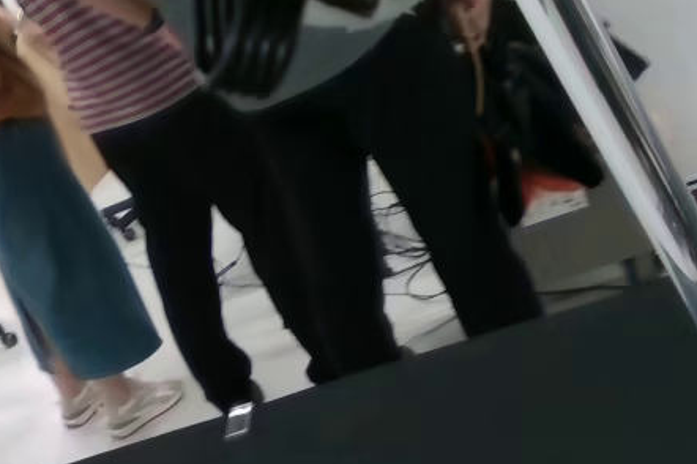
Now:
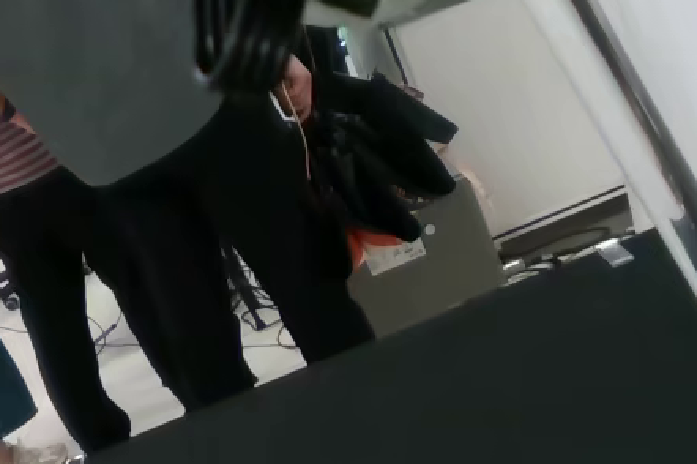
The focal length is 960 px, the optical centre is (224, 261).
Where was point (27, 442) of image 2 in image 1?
[145, 376]
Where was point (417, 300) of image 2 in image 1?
[573, 257]
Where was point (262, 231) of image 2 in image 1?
[422, 171]
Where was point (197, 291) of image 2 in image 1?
[343, 232]
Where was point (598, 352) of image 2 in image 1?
out of view
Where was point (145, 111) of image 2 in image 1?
[307, 32]
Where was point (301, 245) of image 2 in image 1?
[465, 189]
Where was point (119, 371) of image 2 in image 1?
[237, 310]
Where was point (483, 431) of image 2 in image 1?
out of view
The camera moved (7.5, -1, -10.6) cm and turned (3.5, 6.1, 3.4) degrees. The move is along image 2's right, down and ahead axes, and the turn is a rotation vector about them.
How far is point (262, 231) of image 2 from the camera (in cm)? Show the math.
Same point in image 1: (422, 171)
Lens distortion: small
Corrected for the turn = (422, 171) rotated by (-3.5, -6.1, -3.4) degrees = (313, 223)
Shift in x = 313 - 262 = 51 px
Pixels from centre = 313 - 224 = 89 px
Depth = (focal length * move right - pixels from centre * move ahead) / shift = (960 * 7.5 - 89 * (-10.6)) / 51 = (7200 - (-943.4)) / 51 = 8143.4 / 51 = 159.7 cm
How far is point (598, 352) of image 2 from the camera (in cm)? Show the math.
Same point in image 1: out of view, so can't triangulate
Depth by eye: about 67.8 cm
